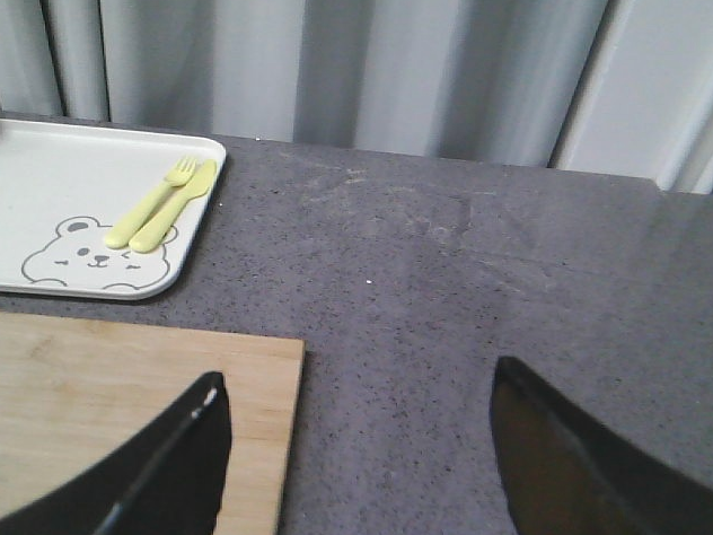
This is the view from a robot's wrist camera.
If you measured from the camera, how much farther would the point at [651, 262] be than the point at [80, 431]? 22 cm
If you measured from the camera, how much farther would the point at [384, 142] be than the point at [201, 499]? 60 cm
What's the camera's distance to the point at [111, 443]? 33 cm
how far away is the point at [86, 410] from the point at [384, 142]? 47 cm
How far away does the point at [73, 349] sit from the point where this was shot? 38 cm
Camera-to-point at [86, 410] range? 34 cm
